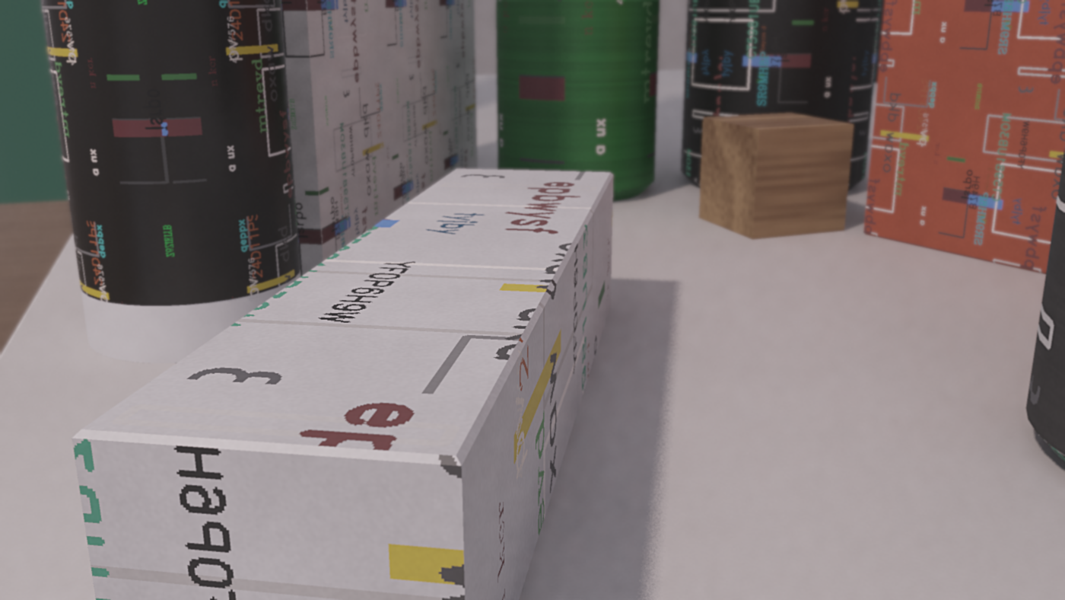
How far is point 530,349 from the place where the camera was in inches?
6.02

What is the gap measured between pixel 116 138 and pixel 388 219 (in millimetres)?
70

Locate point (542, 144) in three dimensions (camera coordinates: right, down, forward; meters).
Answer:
(0.004, -0.067, 0.436)

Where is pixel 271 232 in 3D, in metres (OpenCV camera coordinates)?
(-0.067, -0.017, 0.260)

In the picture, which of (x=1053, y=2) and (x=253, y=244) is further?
(x=1053, y=2)

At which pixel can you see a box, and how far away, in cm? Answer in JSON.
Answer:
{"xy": [368, 412], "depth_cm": 12.2}

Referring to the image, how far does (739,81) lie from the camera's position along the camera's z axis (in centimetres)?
44.2

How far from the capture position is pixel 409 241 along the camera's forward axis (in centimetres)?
20.6

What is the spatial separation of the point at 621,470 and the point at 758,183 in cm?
20.4

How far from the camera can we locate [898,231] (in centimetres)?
37.3

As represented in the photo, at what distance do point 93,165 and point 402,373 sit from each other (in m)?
0.145

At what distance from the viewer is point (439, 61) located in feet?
1.445

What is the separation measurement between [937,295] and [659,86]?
2.416 ft

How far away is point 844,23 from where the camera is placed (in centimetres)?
43.0

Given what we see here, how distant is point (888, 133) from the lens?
0.370 metres

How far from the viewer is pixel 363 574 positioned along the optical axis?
116 millimetres

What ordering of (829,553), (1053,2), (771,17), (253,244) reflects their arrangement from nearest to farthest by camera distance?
(829,553) < (253,244) < (1053,2) < (771,17)

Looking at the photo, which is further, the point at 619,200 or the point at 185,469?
the point at 619,200
